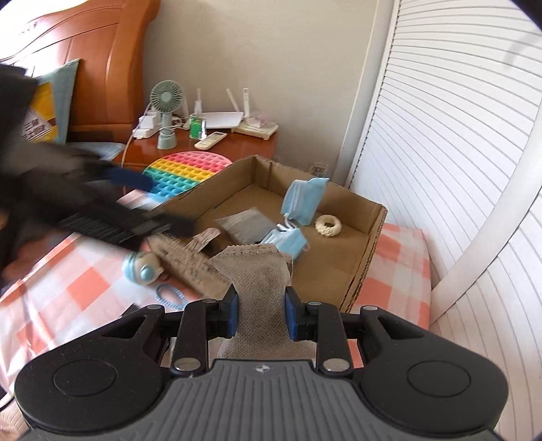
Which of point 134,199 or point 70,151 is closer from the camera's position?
point 70,151

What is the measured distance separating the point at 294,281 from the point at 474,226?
30.8cm

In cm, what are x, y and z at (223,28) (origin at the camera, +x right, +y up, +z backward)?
(-14.3, 74.9, -69.5)

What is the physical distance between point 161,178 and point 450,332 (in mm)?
579

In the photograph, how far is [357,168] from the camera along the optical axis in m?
0.942

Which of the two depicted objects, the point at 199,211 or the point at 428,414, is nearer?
the point at 428,414

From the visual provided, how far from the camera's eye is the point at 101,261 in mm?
321

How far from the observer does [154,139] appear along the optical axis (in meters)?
0.762

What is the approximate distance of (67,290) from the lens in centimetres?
27.4

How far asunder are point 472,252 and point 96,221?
1.359 ft

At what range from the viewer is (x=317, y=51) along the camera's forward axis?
28.64 inches

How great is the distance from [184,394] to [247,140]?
2.745 feet

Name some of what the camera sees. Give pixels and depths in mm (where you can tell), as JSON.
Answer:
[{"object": "beige mesh cloth", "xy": [257, 278]}, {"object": "fan", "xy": [166, 112], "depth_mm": 654}, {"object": "checked tablecloth", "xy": [403, 265], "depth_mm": 375}, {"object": "blue round toy", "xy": [142, 268], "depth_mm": 278}, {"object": "open cardboard box", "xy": [369, 248]}, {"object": "blue cord", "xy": [169, 295]}]

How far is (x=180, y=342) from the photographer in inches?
2.60

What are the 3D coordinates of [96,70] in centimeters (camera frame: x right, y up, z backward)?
(-60.2, 58.9, -62.3)

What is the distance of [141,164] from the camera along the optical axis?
25.23 inches

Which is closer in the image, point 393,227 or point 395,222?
point 393,227

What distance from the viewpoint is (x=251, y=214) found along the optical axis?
14.57 inches
